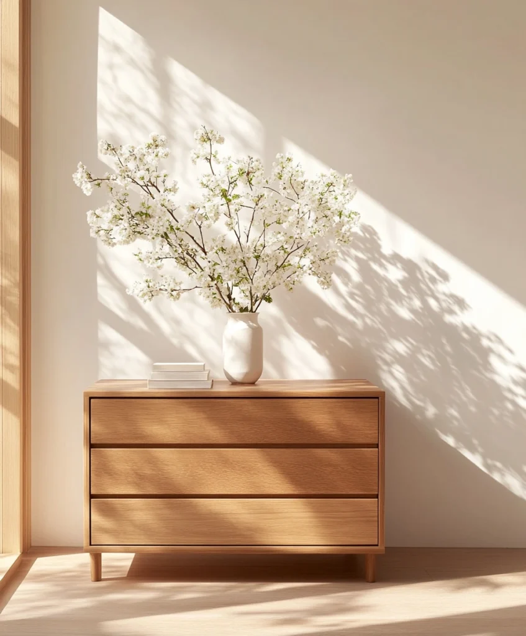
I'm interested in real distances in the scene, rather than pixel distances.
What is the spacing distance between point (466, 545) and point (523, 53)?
218cm

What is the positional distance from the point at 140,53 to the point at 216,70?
34cm

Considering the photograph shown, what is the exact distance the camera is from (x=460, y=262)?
291cm

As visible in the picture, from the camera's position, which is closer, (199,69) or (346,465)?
(346,465)

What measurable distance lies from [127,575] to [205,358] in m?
0.94

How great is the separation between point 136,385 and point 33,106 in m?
1.32

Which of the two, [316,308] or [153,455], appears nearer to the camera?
[153,455]

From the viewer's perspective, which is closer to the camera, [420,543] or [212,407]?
[212,407]

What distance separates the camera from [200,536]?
7.99 feet

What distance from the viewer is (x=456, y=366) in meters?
2.93

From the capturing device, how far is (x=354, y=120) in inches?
113

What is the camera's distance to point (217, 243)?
2.53m

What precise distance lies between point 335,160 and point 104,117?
103 cm

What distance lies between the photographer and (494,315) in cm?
292

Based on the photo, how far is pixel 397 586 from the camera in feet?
8.10

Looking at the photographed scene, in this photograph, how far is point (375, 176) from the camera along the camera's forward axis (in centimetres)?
289

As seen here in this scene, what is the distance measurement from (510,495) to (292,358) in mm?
1143

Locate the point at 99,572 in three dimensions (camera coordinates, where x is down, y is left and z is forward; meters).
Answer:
(0.97, 0.62, 2.51)

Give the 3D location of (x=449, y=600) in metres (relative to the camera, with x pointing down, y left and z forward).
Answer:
(1.00, -0.66, 2.34)

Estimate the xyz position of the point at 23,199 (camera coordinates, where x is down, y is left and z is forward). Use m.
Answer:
(-0.51, 1.02, 2.80)

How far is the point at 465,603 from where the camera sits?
231 cm
